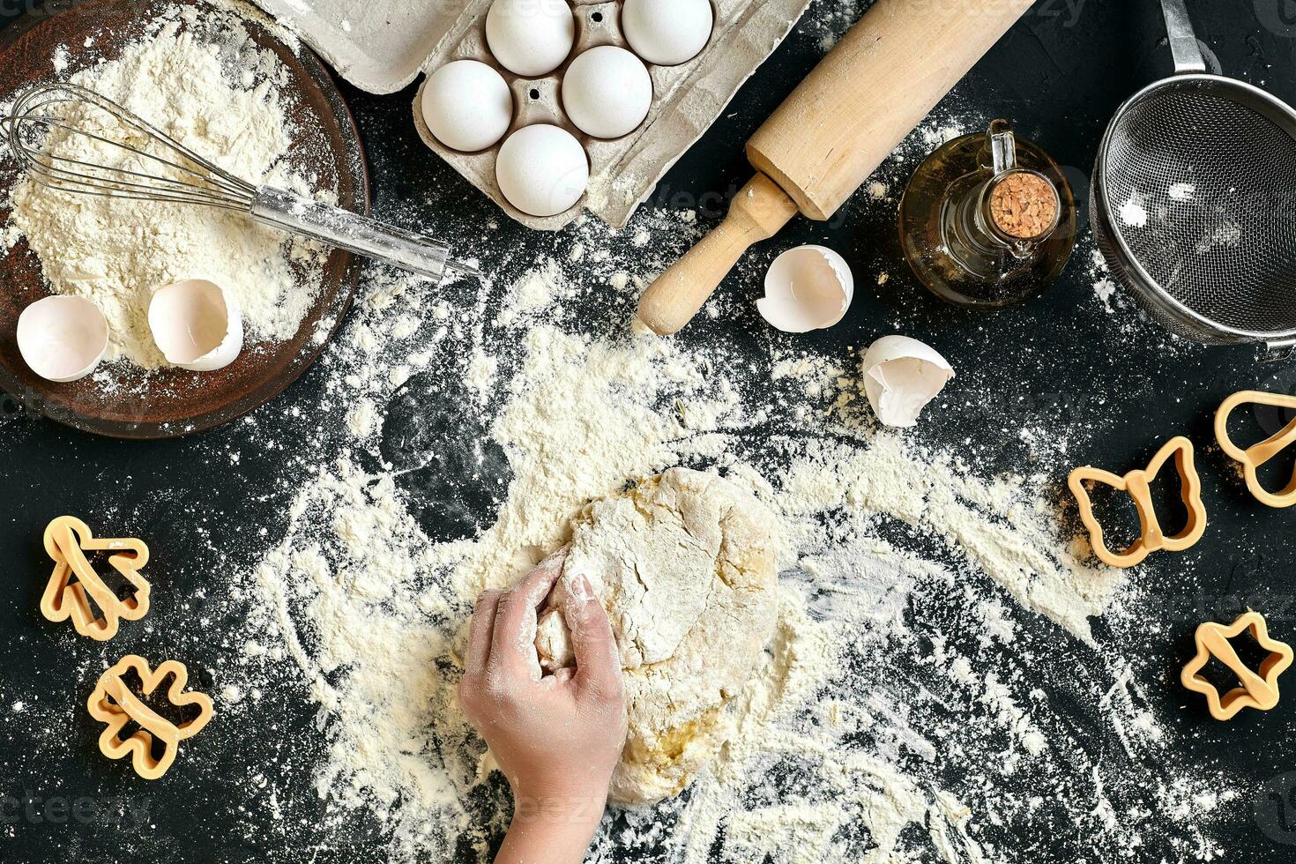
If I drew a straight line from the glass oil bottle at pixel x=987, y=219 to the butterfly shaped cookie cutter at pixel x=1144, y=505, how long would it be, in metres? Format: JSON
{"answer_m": 0.159}

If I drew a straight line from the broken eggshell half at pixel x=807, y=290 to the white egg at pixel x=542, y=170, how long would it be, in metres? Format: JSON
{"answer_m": 0.139}

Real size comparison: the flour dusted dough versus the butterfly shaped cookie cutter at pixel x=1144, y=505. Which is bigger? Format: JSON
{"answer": "flour dusted dough"}

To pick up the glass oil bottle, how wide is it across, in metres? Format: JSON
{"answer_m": 0.083}

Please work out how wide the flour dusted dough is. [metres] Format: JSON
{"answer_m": 0.105}

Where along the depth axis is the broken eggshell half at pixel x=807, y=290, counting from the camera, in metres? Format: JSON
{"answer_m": 0.494}

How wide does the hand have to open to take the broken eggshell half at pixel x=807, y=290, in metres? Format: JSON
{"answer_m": 0.041}

